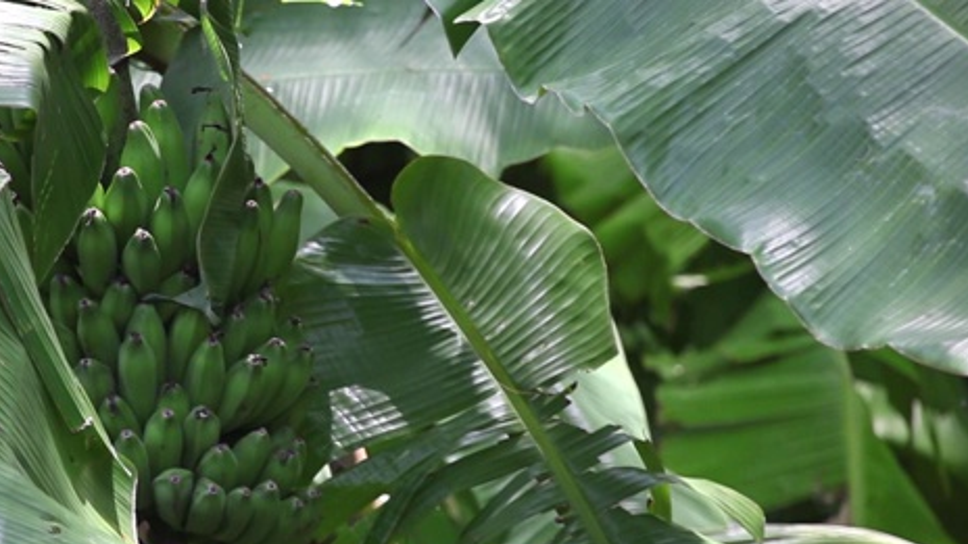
For the unripe banana at (247, 251), the width is 0.03 m.
Seen from the camera, the plant stem at (305, 155) lies at a depth of 3.14 m.
